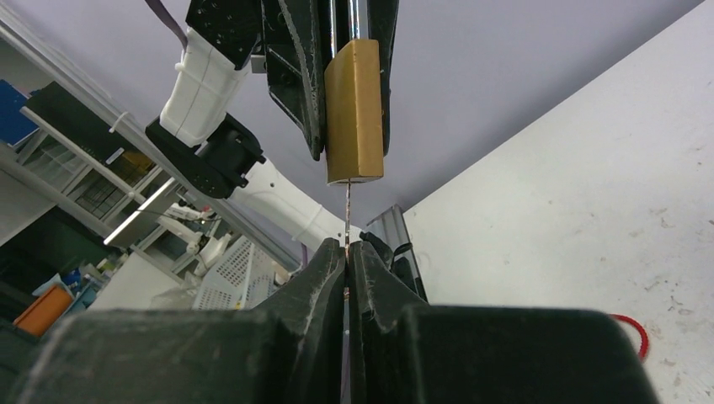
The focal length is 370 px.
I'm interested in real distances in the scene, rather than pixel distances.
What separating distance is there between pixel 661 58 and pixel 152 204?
1.125 m

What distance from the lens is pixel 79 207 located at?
2593 mm

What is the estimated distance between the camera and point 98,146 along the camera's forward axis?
2.863ft

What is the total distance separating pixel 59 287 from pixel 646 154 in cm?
287.6

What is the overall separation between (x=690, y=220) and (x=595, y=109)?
0.297 m

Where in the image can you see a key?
[348, 210]

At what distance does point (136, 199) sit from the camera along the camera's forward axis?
2.510m

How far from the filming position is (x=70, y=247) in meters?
2.631

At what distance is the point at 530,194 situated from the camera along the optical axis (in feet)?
1.986

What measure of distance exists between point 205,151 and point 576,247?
1.647ft

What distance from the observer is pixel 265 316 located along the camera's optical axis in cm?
4.0

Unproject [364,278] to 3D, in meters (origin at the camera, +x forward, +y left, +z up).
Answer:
(0.102, -0.003, -0.021)

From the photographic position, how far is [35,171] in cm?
248.2

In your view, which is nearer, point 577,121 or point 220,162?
point 220,162

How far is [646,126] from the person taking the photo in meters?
0.540

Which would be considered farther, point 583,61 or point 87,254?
point 87,254

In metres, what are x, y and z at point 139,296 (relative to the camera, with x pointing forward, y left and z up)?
(2.457, 1.458, -0.646)
